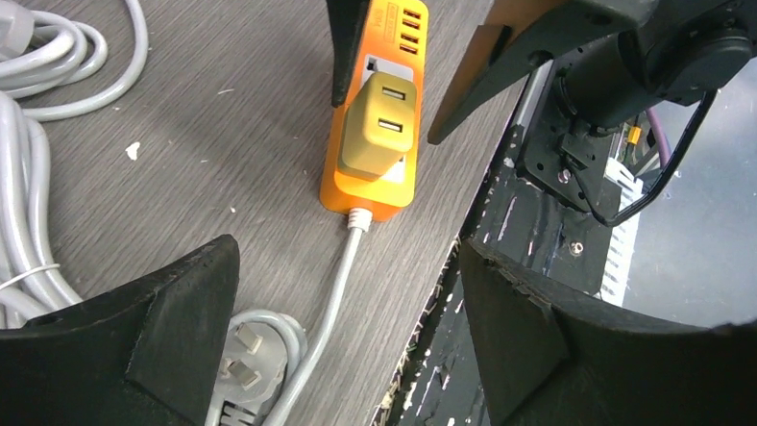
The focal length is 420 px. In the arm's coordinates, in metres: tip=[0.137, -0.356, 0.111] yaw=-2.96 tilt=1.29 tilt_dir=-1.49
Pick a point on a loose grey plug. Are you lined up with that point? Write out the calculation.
Loose grey plug: at (246, 378)
Spot straight below the gripper: (297, 292)
Error right in the picture ≈ -0.026 m
Error up in the picture ≈ -0.044 m
Picture right, in the arm's axes = (cos(yaw), sin(yaw)) = (cos(-2.96), sin(-2.96)) = (-0.984, -0.181)
Picture up, in the arm's axes = (-sin(yaw), cos(yaw)) = (0.181, -0.984)
Move = error right * picture right + error up * picture up = -0.026 * (-0.984, -0.181) + (-0.044) * (0.181, -0.984) = (0.018, 0.048) m
New position = tip + move = (0.137, -0.356) + (0.018, 0.048) = (0.155, -0.308) m
Distance to move = sqrt(0.018^2 + 0.048^2) = 0.051 m
Lined up (within 0.02 m)? 0.051 >= 0.02, so no
